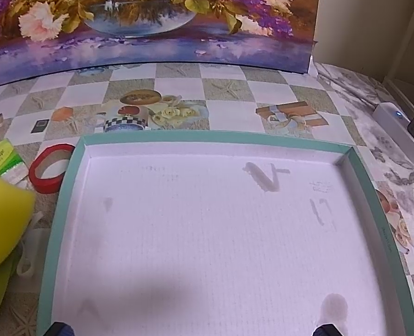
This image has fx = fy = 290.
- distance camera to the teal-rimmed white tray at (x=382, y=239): 23.2cm
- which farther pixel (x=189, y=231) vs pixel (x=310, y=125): Pixel (x=310, y=125)
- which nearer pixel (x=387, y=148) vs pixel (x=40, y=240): Pixel (x=40, y=240)
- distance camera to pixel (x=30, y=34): 37.1cm
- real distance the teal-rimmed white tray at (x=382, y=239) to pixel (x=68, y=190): 29.5cm
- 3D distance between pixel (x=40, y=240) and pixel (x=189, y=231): 13.4cm
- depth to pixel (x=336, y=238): 24.4cm
